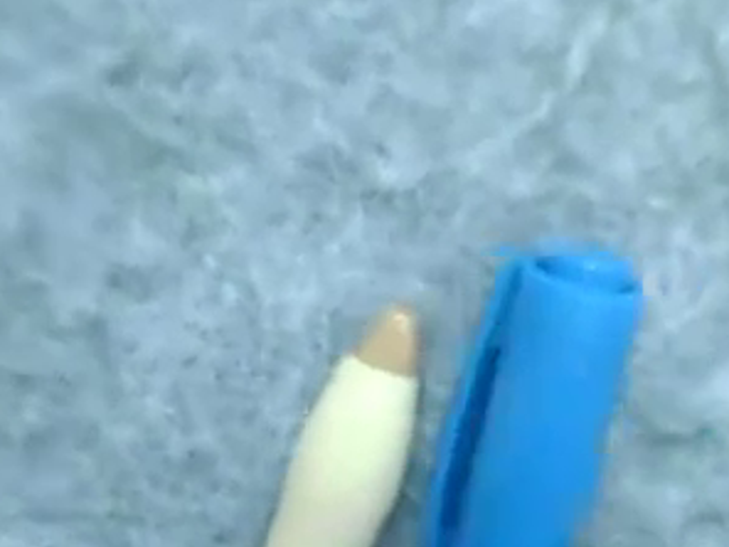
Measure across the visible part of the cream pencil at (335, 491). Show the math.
Actual span ≈ 1.1 cm
Endpoints: (287, 474), (389, 510)
Span in pixels = √((389 − 287)² + (510 − 474)²) = 108 px
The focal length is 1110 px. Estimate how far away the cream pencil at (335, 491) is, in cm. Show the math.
Depth = focal length × actual span / span in pixels = 1110 × 1.1 / 108 = 11.3 cm
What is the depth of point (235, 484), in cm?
11.6
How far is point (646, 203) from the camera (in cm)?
10.4
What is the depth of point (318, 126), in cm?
10.2
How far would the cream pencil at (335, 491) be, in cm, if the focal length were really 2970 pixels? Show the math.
Depth = focal length × actual span / span in pixels = 2970 × 1.1 / 108 = 30.3 cm
